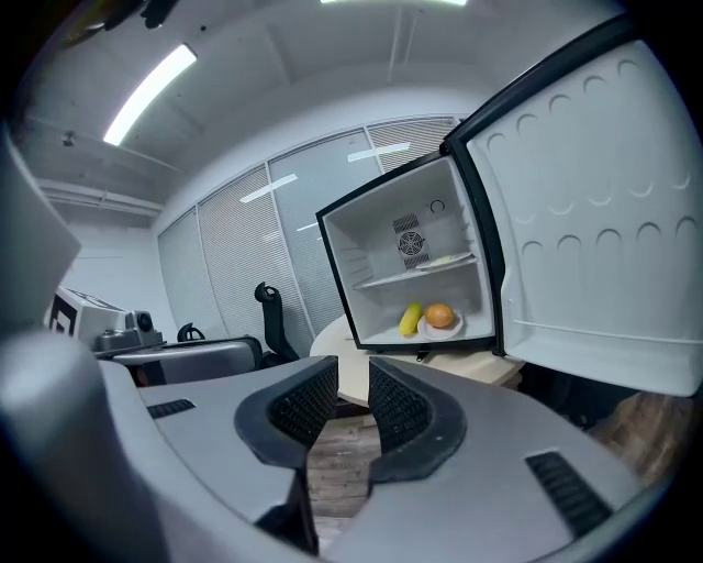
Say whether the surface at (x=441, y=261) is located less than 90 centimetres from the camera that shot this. yep
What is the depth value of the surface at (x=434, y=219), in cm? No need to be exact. 50 centimetres
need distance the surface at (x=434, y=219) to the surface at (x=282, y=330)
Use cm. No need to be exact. 128 centimetres
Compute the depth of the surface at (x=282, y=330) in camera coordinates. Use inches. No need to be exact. 49 inches
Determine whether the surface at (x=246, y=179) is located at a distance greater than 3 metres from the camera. nope
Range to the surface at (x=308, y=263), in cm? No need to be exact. 154 centimetres
